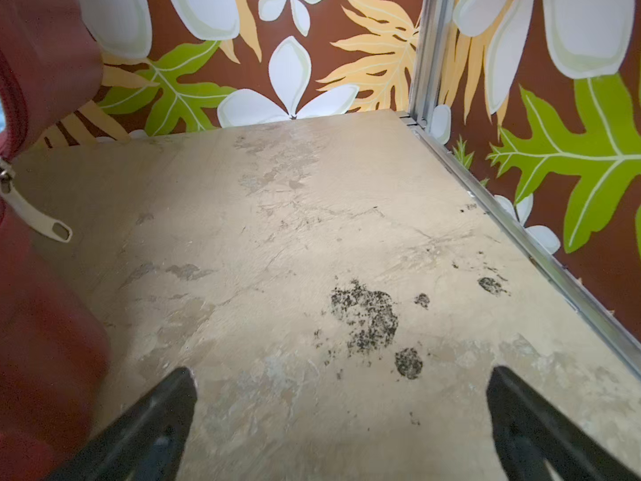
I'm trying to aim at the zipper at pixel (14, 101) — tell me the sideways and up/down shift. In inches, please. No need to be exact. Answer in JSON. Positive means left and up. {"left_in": 6, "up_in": 3}
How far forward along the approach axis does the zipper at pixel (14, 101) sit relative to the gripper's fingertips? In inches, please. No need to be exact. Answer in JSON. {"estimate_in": 3}
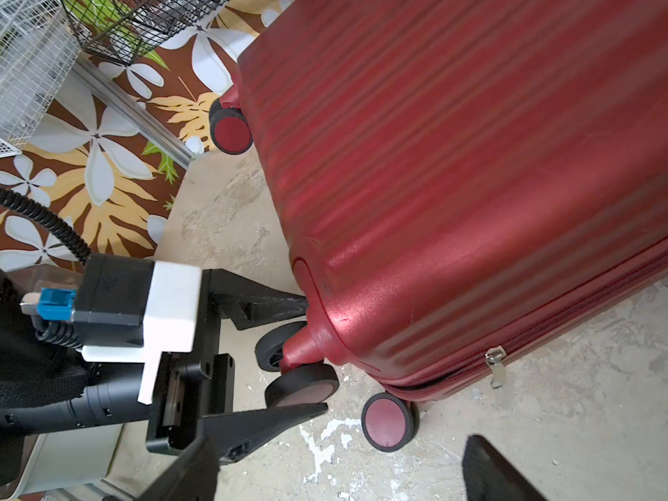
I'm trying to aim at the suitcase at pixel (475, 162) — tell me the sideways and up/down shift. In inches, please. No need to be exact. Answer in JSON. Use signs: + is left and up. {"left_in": -3, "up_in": 2}
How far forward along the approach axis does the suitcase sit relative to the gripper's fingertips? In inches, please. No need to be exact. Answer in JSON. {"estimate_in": 5}
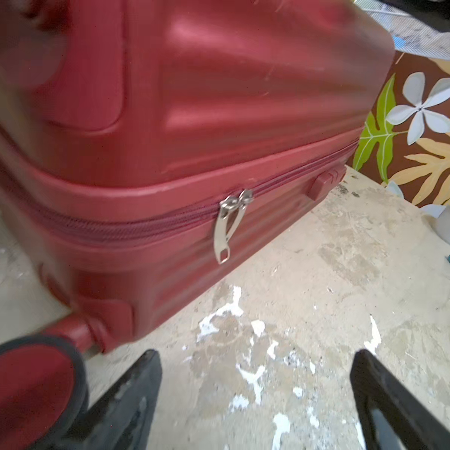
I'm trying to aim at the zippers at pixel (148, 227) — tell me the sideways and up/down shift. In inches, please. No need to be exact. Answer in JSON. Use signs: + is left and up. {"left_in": 2, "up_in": 1}
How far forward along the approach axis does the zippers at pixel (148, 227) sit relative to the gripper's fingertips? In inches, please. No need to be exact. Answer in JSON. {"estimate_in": 2}
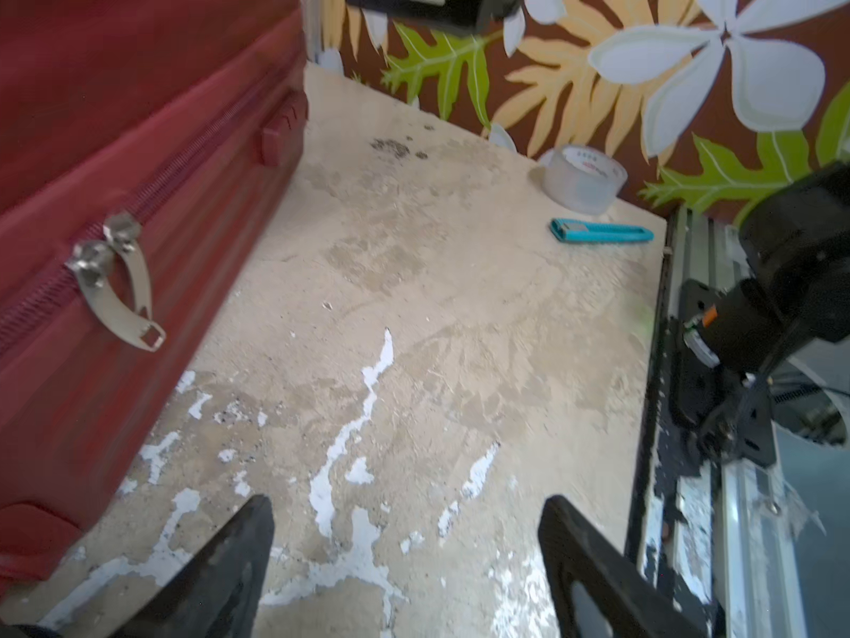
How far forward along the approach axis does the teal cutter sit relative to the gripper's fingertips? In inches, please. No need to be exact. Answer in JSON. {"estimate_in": 14}
